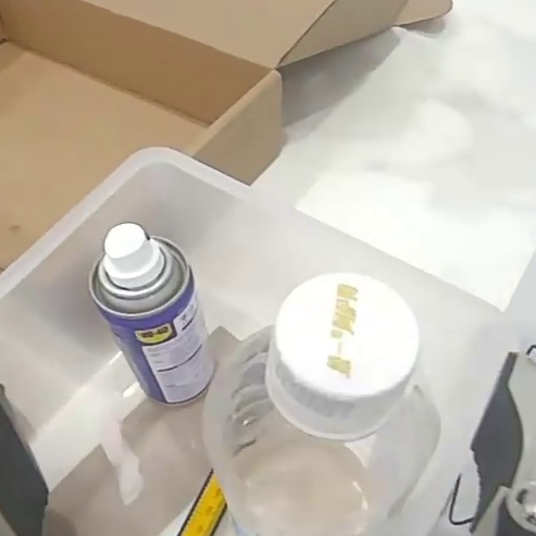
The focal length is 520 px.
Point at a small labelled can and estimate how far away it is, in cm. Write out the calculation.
Pixel: (141, 279)
Opposite edges: (114, 333), (195, 292)
Apparent span = √((195 − 114)² + (333 − 292)²) = 91 px
Physical span ≈ 3.8 cm
Distance from the camera = focal length × physical span / apparent span = 520 × 3.8 / 91 = 21.7 cm
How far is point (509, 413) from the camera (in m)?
0.106
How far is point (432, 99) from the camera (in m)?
0.417
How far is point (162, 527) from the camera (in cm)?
26.0
